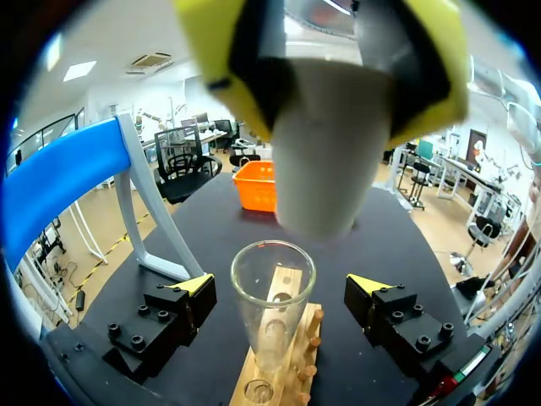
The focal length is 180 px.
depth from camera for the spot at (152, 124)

2.12 metres

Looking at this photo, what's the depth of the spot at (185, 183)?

1.36 metres

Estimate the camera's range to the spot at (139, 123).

1.73 metres

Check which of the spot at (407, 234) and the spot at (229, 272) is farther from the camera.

the spot at (407, 234)

